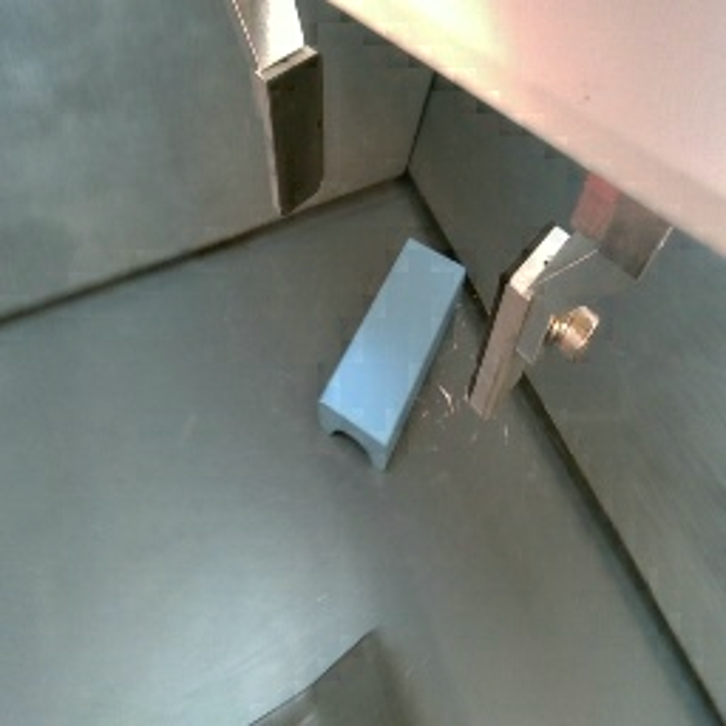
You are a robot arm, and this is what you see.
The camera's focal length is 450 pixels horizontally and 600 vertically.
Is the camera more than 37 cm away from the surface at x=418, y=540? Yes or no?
No.
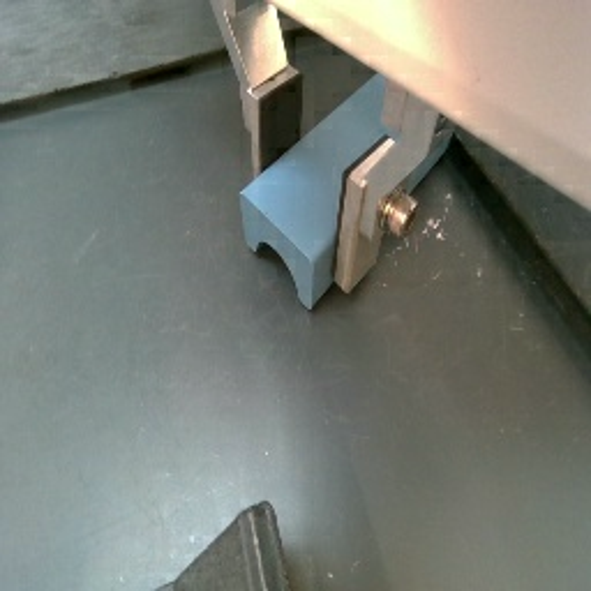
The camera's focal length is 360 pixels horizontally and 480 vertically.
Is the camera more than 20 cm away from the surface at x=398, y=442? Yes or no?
No.
